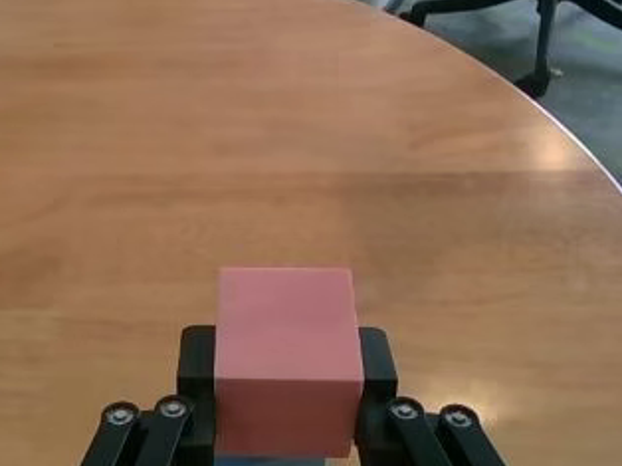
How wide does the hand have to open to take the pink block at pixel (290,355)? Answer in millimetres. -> 29
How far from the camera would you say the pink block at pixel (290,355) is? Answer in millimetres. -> 152
